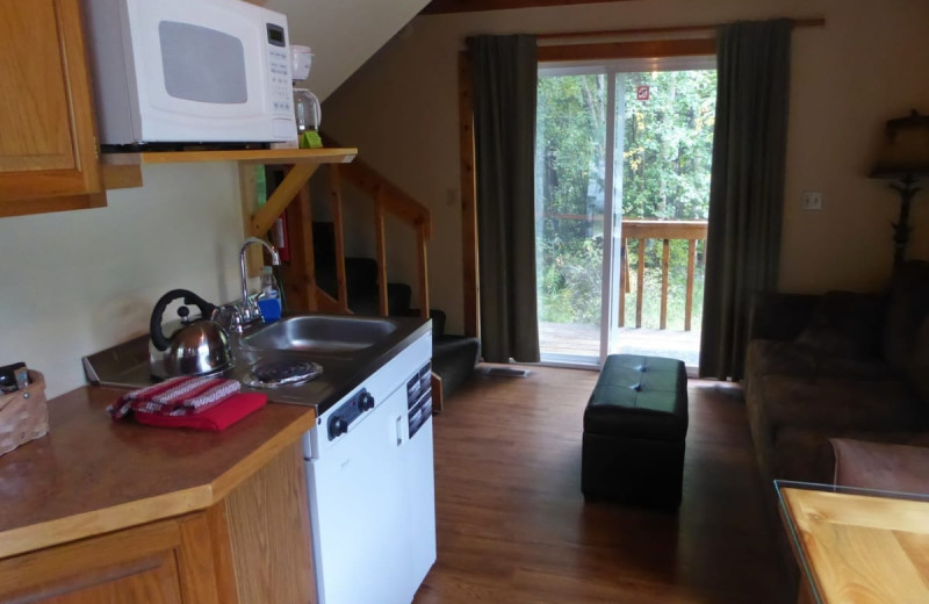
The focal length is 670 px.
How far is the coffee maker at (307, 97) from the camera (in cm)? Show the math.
Opposite edges: (301, 45), (312, 147)
Actual size ≈ 33.4 cm
Size in pixels = √((312 - 301)² + (147 - 45)²) = 103 px
Distance from the camera = focal length × actual size / size in pixels = 670 × 33.4 / 103 = 217.3 cm
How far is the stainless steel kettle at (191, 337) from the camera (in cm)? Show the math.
Opposite edges: (184, 289), (184, 376)
Actual size ≈ 23.3 cm
Size in pixels = 376 - 289 = 87 px
Distance from the camera = focal length × actual size / size in pixels = 670 × 23.3 / 87 = 179.4 cm
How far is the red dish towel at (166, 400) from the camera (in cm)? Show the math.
Opposite edges: (110, 405), (241, 389)
Actual size ≈ 29.5 cm
Size in pixels = √((241 - 110)² + (405 - 389)²) = 132 px
Distance from the camera = focal length × actual size / size in pixels = 670 × 29.5 / 132 = 149.7 cm
